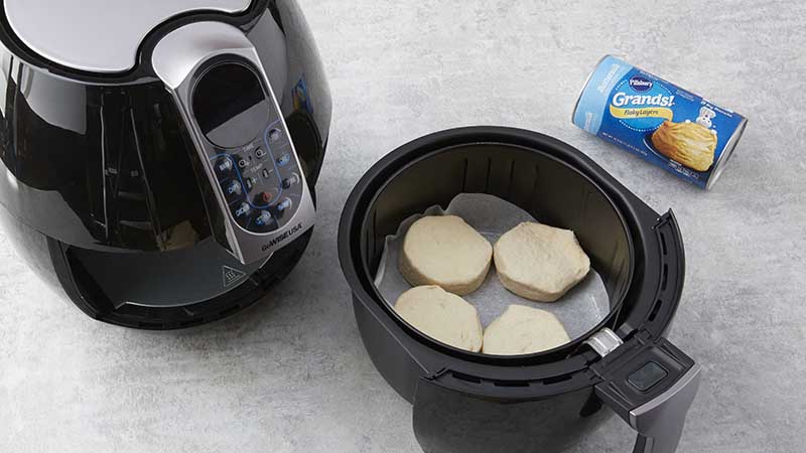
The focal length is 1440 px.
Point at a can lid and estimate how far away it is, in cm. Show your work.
Pixel: (726, 154)
Opposite edges: (706, 189), (746, 118)
Apparent size = √((746 − 706)² + (189 − 118)²) = 81 px
True size ≈ 7.3 cm
Distance from the camera = focal length × true size ÷ apparent size = 1440 × 7.3 ÷ 81 = 129.8 cm
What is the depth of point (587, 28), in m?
1.451
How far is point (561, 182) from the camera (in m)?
1.213
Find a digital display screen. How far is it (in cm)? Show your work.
Pixel: (230, 105)
Opposite edges: (225, 63), (235, 147)
Apparent size = √((235 − 225)² + (147 − 63)²) = 85 px
True size ≈ 5.9 cm
Distance from the camera = focal length × true size ÷ apparent size = 1440 × 5.9 ÷ 85 = 100.0 cm
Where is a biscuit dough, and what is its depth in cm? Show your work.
Pixel: (540, 261)
Opposite edges: (494, 255), (589, 268)
Apparent size = √((589 − 494)² + (268 − 255)²) = 96 px
True size ≈ 8.2 cm
Distance from the camera = focal length × true size ÷ apparent size = 1440 × 8.2 ÷ 96 = 123.0 cm
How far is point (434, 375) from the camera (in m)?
1.054
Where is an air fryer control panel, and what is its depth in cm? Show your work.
Pixel: (248, 147)
Opposite edges: (218, 64), (276, 230)
Apparent size = √((276 − 218)² + (230 − 64)²) = 176 px
True size ≈ 12.5 cm
Distance from the camera = focal length × true size ÷ apparent size = 1440 × 12.5 ÷ 176 = 102.3 cm
